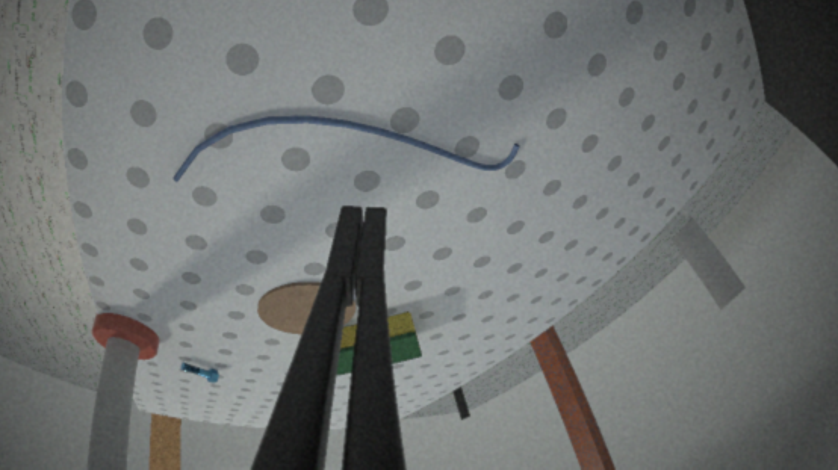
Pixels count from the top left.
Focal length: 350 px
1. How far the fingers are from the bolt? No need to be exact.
~42 centimeters
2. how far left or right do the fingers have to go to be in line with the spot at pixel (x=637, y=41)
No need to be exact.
19 centimeters right
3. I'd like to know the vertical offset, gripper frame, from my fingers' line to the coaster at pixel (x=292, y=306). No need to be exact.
18 centimeters down
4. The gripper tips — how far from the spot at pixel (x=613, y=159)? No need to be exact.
~26 centimeters
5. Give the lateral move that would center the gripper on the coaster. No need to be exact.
9 centimeters left
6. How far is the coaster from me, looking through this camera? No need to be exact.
~32 centimeters
